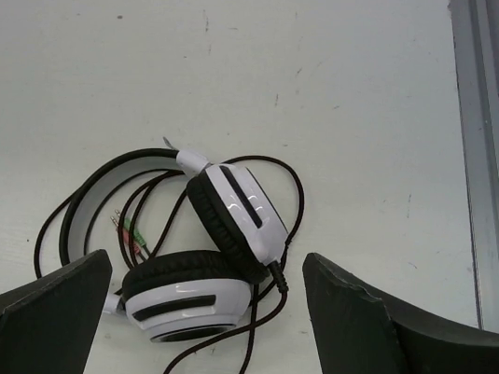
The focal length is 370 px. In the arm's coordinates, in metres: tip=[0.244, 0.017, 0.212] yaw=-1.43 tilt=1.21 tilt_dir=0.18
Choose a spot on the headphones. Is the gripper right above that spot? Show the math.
Headphones: pixel (235, 212)
Where the gripper would land: (230, 296)
Error right in the picture ≈ 0.005 m
Error up in the picture ≈ 0.058 m
Picture right, in the arm's axes = (cos(yaw), sin(yaw)) = (cos(-1.43), sin(-1.43)) = (0.140, -0.990)
Picture up, in the arm's axes = (-sin(yaw), cos(yaw)) = (0.990, 0.140)
Move = error right × picture right + error up × picture up = 0.005 × (0.140, -0.990) + 0.058 × (0.990, 0.140) = (0.058, 0.003) m
Target = tip + move = (0.244, 0.017) + (0.058, 0.003) = (0.302, 0.020) m
Length of the move = √(0.058² + 0.003²) = 0.058 m
Lined up (within 0.02 m)? 0.058 ≥ 0.02, so no
